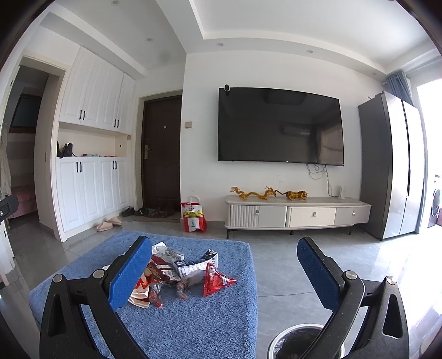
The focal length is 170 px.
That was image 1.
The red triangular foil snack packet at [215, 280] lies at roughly 37 cm from the camera.
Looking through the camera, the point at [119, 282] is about 7 cm away.
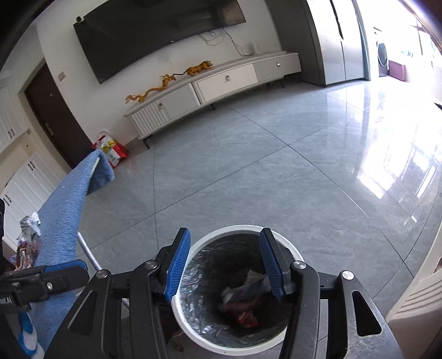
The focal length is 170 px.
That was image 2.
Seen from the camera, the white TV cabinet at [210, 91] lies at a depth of 133 cm.
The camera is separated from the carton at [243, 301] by 32 cm.
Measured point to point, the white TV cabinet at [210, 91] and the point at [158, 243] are 128 cm apart.
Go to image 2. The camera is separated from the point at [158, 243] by 69 cm.
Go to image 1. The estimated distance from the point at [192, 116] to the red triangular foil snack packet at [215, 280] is 198 cm.
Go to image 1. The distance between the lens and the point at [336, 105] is 164 cm.
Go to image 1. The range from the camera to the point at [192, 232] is 190 cm.
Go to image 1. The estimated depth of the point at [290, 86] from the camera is 175 cm.
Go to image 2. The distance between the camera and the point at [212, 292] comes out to 34 cm.
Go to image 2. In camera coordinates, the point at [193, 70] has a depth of 127 cm.
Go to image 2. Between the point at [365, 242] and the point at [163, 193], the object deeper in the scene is the point at [163, 193].
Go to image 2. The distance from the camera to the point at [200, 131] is 131 cm.
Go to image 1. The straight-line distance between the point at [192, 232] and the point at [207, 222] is 24 cm.
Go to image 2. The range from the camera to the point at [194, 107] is 138 cm.
